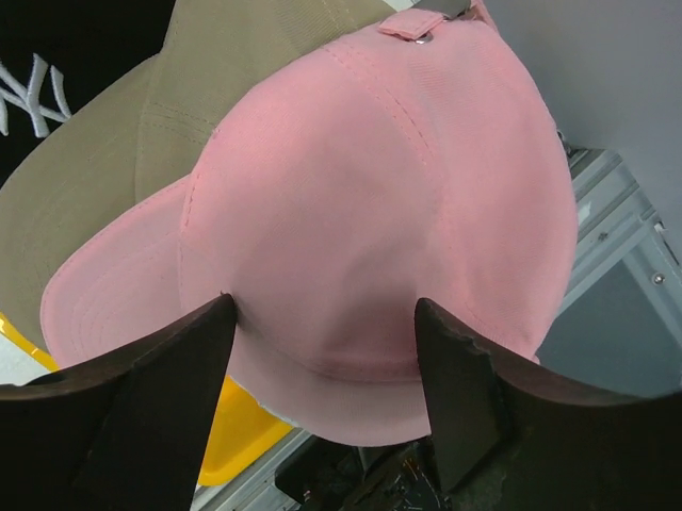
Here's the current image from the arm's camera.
Suppose the picture is spun 180°: on which side of the pink cap @ x=389, y=172 does the pink brim @ x=112, y=295 land, left or right?
right
Which side edge of the frame is the tan cap @ x=141, y=135 closest to: left or right?
left
Which object has less sideways clearance from the picture's left border, the pink cap @ x=389, y=172 or the tan cap @ x=141, y=135?
the tan cap
Turn the image a quarter turn anticlockwise: which of the pink brim @ x=112, y=295 or the pink cap @ x=389, y=172 is then nearer the right-hand edge?
the pink brim
Answer false or true: in the wrist camera view, the gripper is to the left of the pink brim @ x=112, y=295.
false
